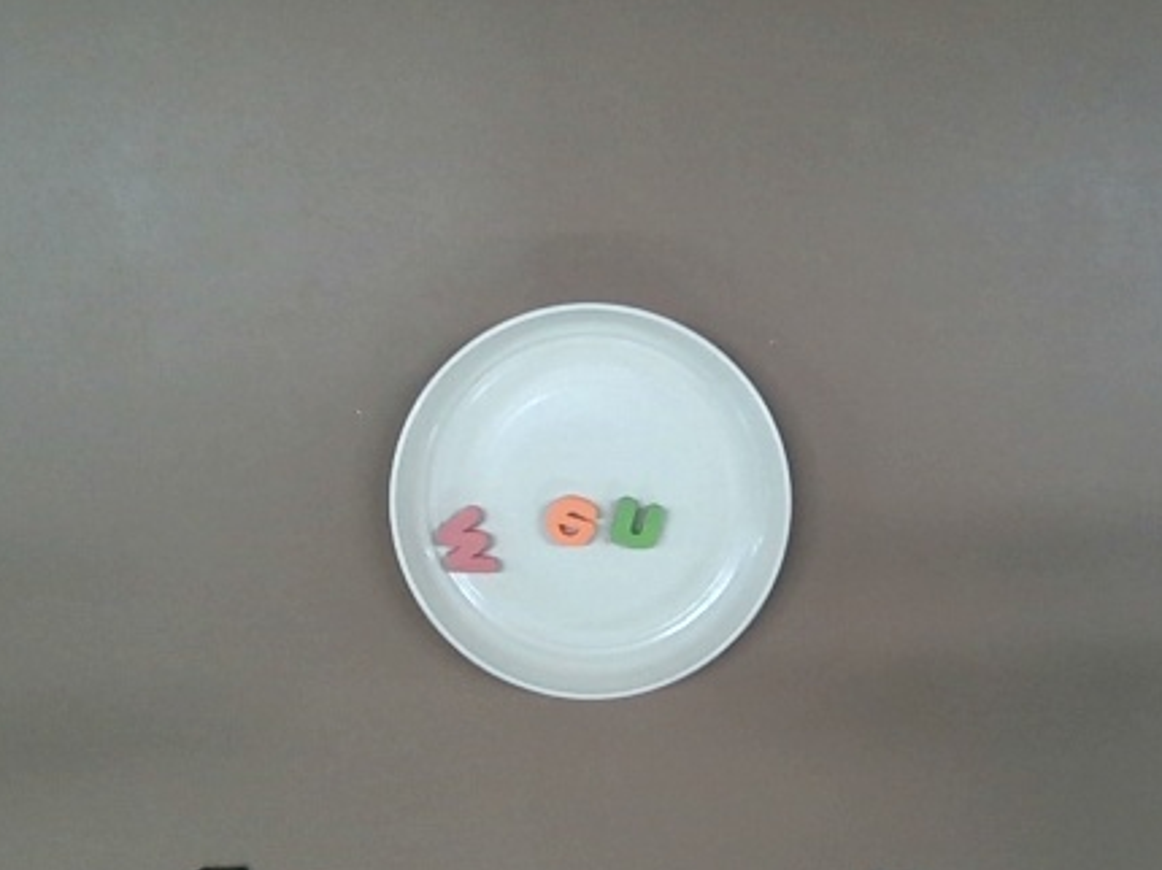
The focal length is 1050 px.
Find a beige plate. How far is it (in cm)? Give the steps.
Pixel: (576, 647)
Edge pixels: (390, 501), (793, 501)
Size in the image = 793 - 390 = 403 px
Physical size ≈ 20.0 cm
Distance = focal length × physical size / size in the image = 1050 × 20.0 / 403 = 52.1 cm
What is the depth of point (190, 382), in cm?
53.2
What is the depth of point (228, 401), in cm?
53.4
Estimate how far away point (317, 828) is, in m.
0.575
